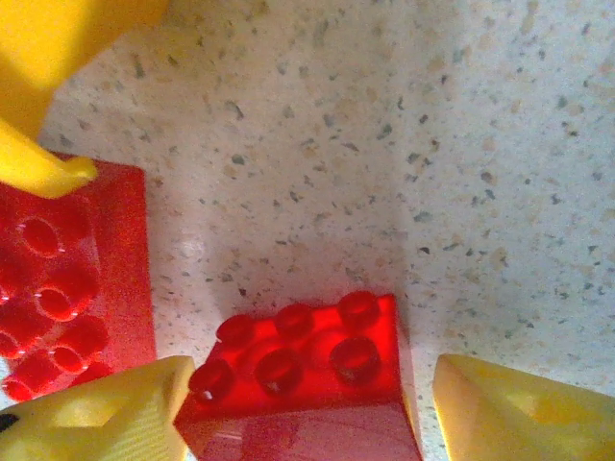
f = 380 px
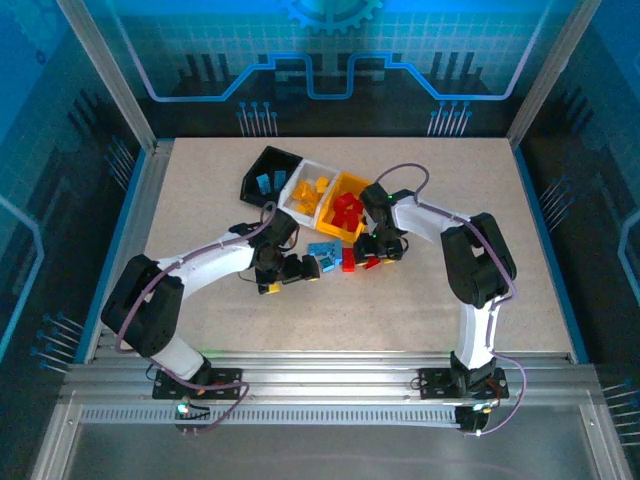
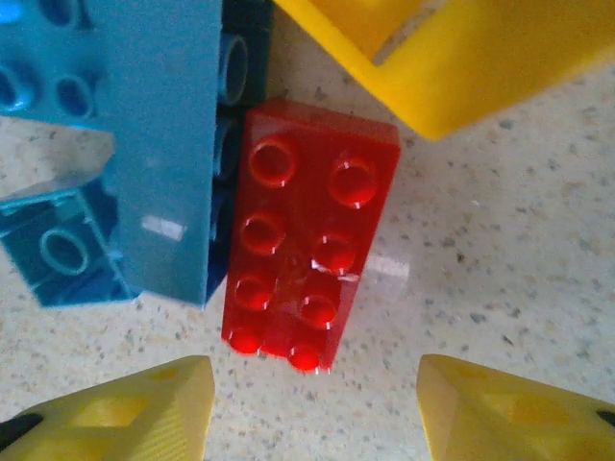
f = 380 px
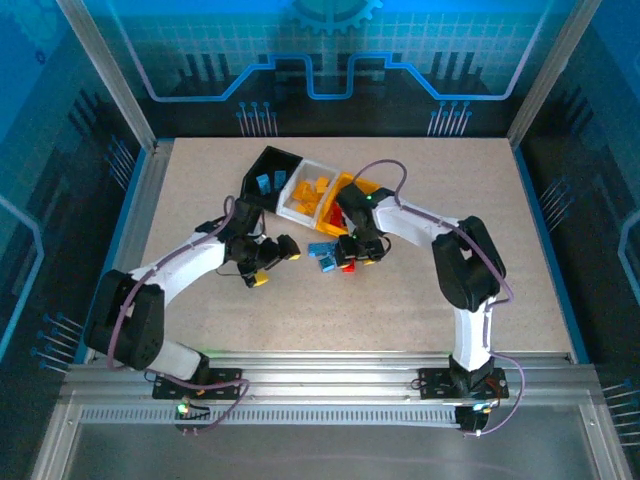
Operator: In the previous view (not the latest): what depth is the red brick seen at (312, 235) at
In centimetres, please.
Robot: 8.0
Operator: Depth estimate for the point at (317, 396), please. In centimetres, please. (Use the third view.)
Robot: 13.5
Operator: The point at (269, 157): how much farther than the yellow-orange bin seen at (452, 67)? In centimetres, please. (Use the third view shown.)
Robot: 2.7
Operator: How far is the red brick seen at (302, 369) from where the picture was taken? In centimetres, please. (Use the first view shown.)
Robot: 7.6
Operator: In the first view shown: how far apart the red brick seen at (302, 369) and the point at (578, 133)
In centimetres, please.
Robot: 7.0
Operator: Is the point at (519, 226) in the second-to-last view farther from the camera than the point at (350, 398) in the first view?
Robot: Yes
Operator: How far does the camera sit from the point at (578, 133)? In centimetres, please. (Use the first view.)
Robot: 7.0
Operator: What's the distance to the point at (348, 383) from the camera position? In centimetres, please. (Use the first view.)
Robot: 7.1
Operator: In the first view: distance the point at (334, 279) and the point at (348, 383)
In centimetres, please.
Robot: 2.8
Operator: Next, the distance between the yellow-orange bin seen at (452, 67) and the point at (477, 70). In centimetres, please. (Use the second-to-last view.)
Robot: 0.3
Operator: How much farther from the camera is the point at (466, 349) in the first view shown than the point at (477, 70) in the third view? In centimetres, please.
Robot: 5.1
